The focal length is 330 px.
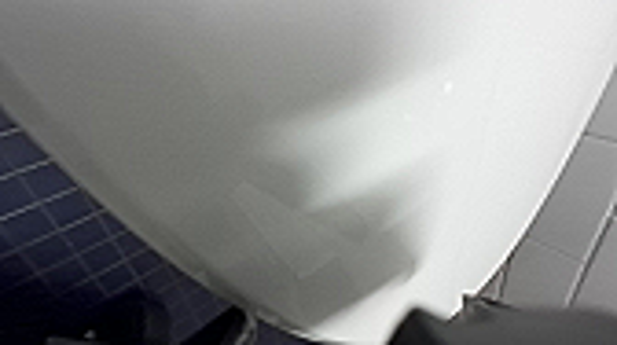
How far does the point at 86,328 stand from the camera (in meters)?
0.489

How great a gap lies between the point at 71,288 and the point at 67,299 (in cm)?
1.7

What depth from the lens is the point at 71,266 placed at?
1.608 feet

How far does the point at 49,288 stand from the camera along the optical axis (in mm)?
478

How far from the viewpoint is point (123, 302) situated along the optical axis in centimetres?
53.9

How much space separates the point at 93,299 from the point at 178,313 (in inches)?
6.23

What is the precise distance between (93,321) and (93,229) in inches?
5.58

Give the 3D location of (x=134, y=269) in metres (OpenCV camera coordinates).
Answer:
(-0.287, 0.151, 0.554)

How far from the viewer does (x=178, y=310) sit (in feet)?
2.073

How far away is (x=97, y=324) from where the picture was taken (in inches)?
19.22

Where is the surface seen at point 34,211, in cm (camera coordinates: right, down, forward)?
(-36.4, 4.1, 44.1)

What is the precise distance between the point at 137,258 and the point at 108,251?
0.050 metres

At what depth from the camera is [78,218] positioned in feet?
1.564

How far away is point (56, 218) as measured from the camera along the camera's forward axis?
459 mm

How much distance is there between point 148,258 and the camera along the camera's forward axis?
566 mm

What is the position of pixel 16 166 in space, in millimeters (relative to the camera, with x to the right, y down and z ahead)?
(-366, -18, 415)
